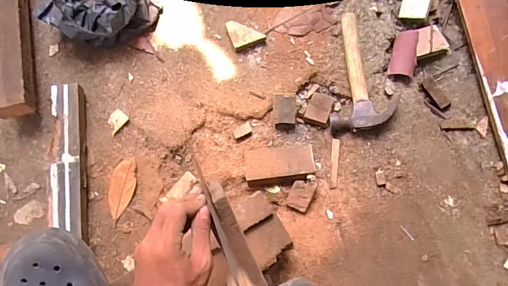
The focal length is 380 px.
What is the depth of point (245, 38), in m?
0.697
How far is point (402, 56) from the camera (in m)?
0.696
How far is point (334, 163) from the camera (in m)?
0.665
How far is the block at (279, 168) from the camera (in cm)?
65.5
